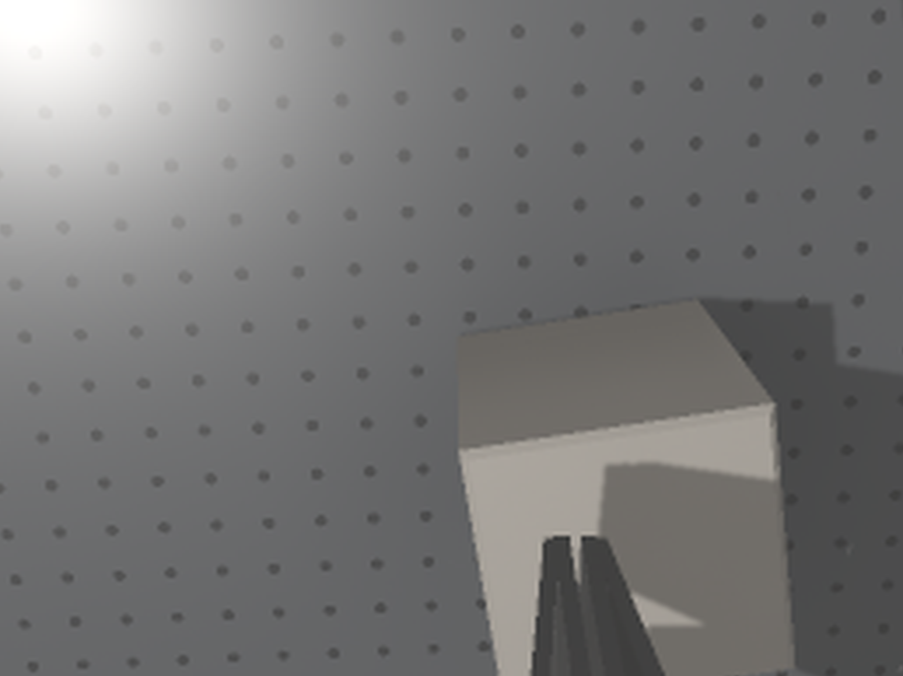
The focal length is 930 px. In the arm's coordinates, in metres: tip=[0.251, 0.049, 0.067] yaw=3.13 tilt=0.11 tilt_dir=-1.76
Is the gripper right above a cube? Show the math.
Cube: at (631, 471)
Spot straight below the gripper: (557, 515)
Error right in the image: about 0.009 m
Error up in the image: about 0.005 m
Image right, in the arm's axes = (cos(yaw), sin(yaw)) = (cos(3.13), sin(3.13)) = (-1.000, 0.012)
Image up, in the arm's axes = (-sin(yaw), cos(yaw)) = (-0.012, -1.000)
Move = error right * image right + error up * image up = 0.009 * (-1.000, 0.012) + 0.005 * (-0.012, -1.000) = (-0.009, -0.005) m
New position = tip + move = (0.251, 0.049) + (-0.009, -0.005) = (0.242, 0.044) m
Length of the move = sqrt((-0.009)^2 + (-0.005)^2) = 0.010 m
Lined up (within 0.02 m)? 0.010 < 0.02, so yes
